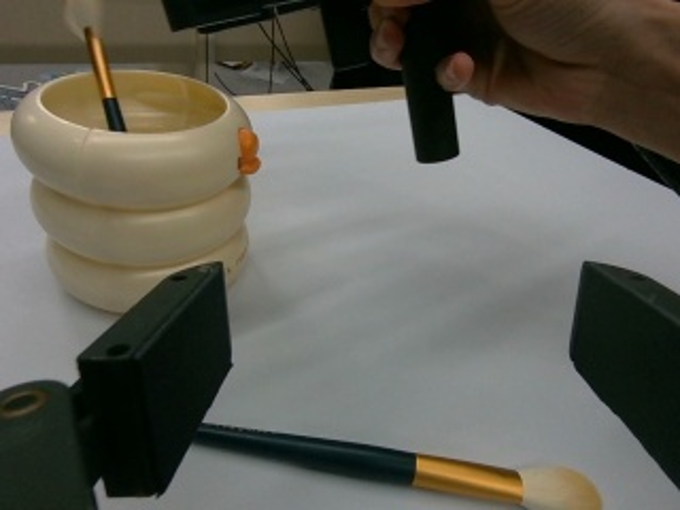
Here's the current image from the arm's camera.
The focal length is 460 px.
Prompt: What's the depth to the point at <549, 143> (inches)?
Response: It's about 22.7 inches away.

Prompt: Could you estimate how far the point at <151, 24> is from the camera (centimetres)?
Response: Depth: 145.6 centimetres.

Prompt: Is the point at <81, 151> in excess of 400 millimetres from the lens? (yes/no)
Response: no

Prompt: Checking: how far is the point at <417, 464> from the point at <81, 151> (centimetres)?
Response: My estimate is 18.5 centimetres.

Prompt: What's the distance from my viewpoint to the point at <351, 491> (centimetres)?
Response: 18.9 centimetres or so.

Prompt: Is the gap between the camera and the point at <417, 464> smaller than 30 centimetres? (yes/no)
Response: yes

